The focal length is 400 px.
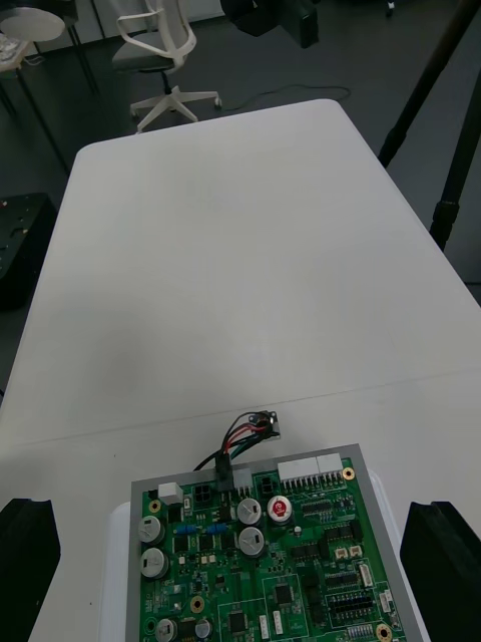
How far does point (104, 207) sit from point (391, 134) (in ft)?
2.817

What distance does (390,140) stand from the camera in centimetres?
116.9

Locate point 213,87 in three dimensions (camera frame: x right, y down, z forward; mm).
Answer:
(-169, -1885, 3146)

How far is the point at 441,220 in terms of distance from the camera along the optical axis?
37.29 inches

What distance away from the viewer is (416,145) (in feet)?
7.507

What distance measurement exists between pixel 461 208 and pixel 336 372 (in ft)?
6.029

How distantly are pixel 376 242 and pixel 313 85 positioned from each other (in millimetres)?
2790

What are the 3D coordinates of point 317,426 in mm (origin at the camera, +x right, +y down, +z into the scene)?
(103, 131, 492)

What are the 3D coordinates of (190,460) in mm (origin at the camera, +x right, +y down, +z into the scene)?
(-55, 172, 488)

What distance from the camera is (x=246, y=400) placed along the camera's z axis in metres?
0.530

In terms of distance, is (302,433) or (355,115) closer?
(302,433)

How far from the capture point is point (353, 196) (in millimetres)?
780

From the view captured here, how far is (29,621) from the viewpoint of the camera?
3.29 inches

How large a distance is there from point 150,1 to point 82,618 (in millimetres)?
2881

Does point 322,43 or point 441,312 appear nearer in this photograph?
point 441,312

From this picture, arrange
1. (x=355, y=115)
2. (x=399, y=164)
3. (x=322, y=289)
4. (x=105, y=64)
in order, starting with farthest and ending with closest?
(x=105, y=64), (x=355, y=115), (x=399, y=164), (x=322, y=289)

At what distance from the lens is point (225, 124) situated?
3.513ft

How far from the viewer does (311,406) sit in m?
0.511

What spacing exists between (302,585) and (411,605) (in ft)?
0.230

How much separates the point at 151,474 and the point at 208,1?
4.919 metres

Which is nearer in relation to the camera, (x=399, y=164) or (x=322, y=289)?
(x=322, y=289)

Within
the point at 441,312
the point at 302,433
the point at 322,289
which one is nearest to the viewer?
the point at 302,433

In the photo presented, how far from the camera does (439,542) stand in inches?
3.23
